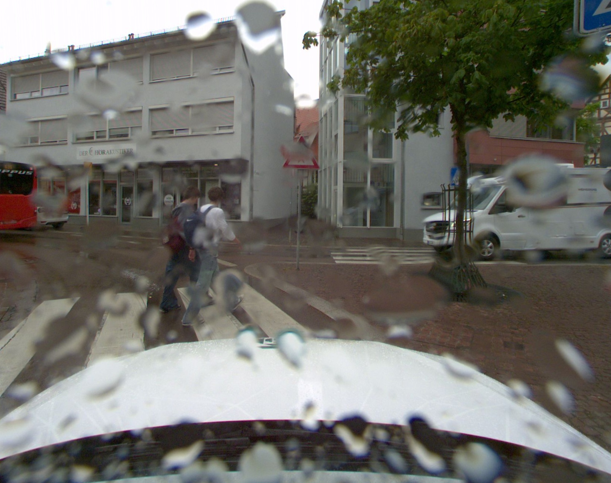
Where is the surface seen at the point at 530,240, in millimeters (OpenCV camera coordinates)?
(6302, -102, 10982)

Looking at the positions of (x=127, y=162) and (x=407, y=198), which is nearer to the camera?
(x=407, y=198)

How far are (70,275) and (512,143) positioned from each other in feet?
58.9

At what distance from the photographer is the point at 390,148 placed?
1742 centimetres

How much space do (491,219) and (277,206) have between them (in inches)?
478

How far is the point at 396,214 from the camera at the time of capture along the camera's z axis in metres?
16.8

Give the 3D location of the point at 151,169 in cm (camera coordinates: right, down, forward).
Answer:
(-865, -397, 1903)

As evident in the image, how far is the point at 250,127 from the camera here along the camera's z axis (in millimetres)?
16237

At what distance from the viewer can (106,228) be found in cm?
1721

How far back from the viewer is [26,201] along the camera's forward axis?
1328 cm

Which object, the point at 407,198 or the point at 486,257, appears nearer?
the point at 486,257

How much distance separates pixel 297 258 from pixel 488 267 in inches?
178

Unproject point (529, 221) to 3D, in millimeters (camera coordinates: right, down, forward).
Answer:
(6285, -621, 10926)

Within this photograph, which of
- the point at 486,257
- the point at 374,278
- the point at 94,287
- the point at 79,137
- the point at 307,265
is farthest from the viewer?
the point at 94,287

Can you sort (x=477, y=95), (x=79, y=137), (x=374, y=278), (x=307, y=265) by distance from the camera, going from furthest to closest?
(x=79, y=137), (x=307, y=265), (x=374, y=278), (x=477, y=95)

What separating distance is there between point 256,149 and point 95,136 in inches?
345

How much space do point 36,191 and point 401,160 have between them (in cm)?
1552

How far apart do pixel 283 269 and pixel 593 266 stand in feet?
20.7

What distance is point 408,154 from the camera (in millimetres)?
15559

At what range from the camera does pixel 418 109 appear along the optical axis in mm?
7334

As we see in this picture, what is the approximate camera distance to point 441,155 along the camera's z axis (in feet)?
52.9

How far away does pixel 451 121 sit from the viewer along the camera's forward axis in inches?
259

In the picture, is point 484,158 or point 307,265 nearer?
point 307,265
